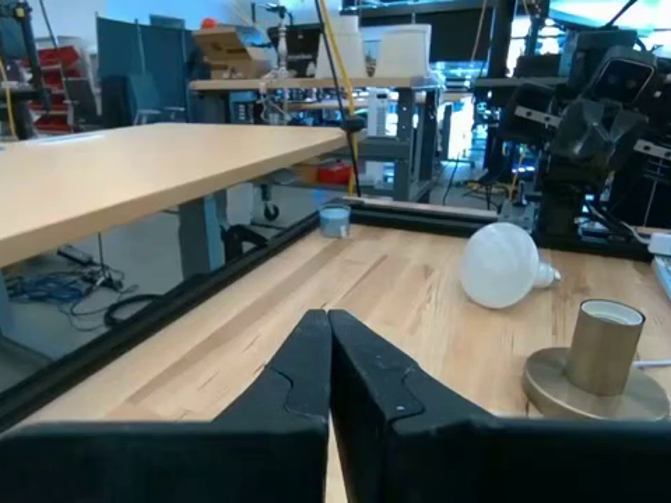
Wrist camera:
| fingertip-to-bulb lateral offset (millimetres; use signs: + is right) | +217 |
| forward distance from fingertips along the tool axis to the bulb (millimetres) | 358 |
